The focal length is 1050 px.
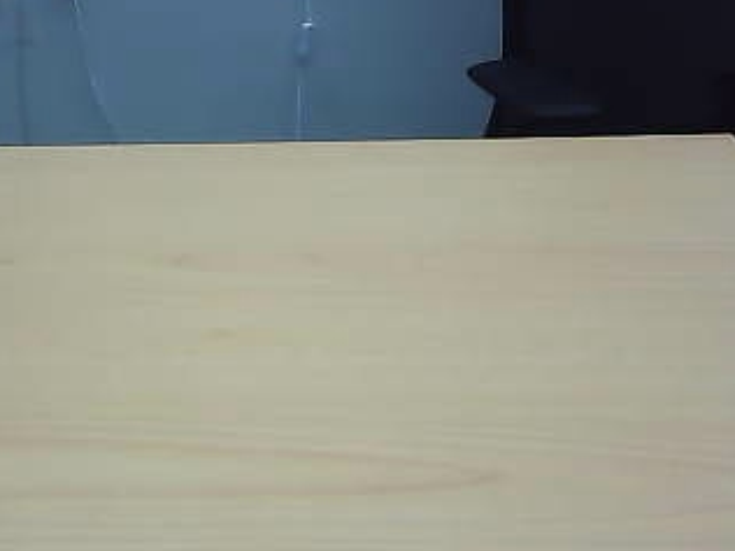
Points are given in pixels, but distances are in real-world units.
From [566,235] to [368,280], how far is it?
11.9 centimetres

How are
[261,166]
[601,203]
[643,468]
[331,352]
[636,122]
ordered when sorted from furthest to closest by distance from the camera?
[636,122] > [261,166] > [601,203] > [331,352] > [643,468]

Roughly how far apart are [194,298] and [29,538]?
0.18 metres

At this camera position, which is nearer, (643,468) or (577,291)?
(643,468)

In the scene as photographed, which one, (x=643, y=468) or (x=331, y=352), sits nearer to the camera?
(x=643, y=468)

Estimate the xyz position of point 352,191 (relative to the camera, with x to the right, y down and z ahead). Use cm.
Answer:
(-0.9, -5.1, 64.2)

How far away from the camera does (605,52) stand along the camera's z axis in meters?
1.50

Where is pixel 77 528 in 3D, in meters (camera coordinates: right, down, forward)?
(-0.100, 0.088, 0.356)

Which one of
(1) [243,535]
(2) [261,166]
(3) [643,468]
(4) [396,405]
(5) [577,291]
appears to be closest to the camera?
(1) [243,535]

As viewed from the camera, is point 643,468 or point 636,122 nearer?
point 643,468

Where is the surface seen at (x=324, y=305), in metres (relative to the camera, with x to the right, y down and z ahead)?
(-0.021, 0.015, 0.509)

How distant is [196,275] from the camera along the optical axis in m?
0.54

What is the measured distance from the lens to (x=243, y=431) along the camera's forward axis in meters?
0.41

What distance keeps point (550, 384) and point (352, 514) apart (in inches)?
4.70

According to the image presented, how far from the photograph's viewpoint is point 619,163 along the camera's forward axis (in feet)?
2.25

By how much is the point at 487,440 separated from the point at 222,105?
156.8 cm

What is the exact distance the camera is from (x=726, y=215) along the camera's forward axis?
0.61m

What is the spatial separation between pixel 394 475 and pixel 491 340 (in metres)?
0.11

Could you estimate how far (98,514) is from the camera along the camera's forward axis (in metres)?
0.36

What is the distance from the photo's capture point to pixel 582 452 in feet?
1.33

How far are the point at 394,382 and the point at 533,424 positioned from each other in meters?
0.06

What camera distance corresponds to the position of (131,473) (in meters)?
0.38

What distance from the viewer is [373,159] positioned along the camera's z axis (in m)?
0.69
